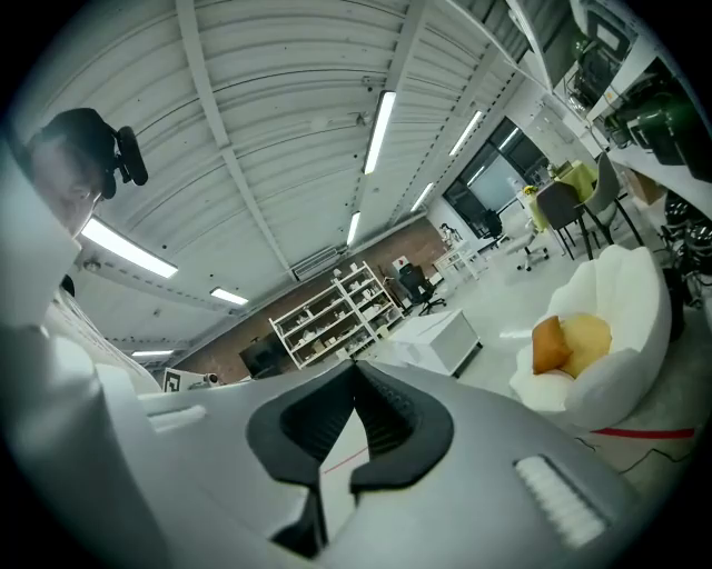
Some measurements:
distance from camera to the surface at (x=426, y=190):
4.19 meters
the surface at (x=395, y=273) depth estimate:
4.95 meters
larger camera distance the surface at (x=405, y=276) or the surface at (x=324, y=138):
the surface at (x=405, y=276)
